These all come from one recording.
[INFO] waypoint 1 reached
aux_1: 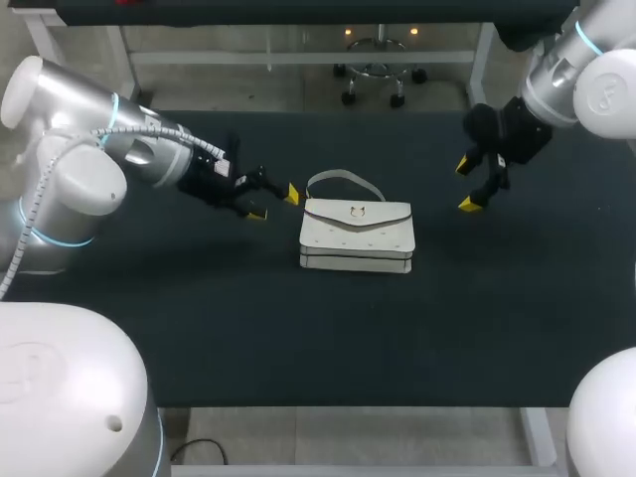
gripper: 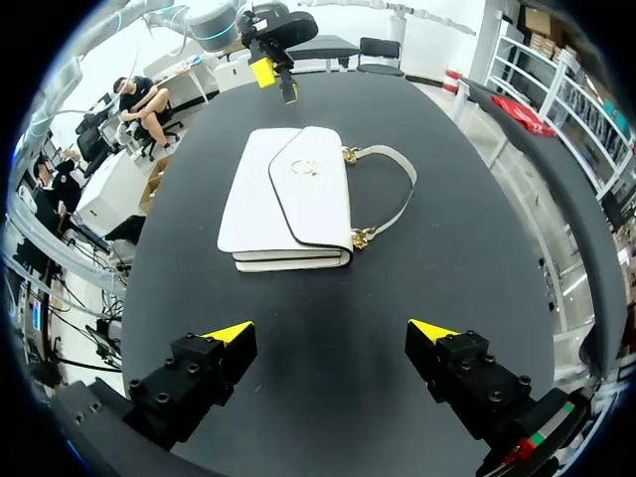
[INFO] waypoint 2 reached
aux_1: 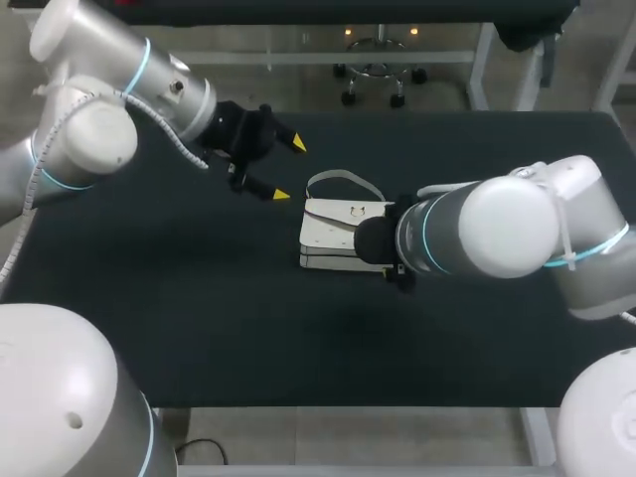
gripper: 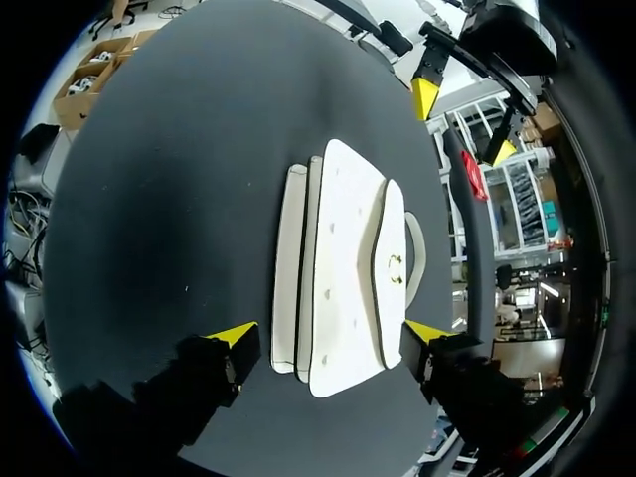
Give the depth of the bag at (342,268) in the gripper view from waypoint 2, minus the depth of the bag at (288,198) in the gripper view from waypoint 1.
-54mm
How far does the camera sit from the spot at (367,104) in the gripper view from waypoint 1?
421mm
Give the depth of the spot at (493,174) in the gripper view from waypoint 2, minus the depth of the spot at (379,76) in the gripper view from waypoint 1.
1778mm
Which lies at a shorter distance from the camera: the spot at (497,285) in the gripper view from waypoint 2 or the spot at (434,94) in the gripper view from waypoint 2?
The spot at (434,94) in the gripper view from waypoint 2
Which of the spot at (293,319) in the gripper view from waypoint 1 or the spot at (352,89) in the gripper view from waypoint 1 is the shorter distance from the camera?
The spot at (293,319) in the gripper view from waypoint 1
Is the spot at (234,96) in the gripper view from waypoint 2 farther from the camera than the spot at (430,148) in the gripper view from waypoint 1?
No
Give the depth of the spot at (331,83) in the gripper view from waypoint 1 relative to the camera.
493mm
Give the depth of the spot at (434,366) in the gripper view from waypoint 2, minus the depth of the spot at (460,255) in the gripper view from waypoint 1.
-175mm
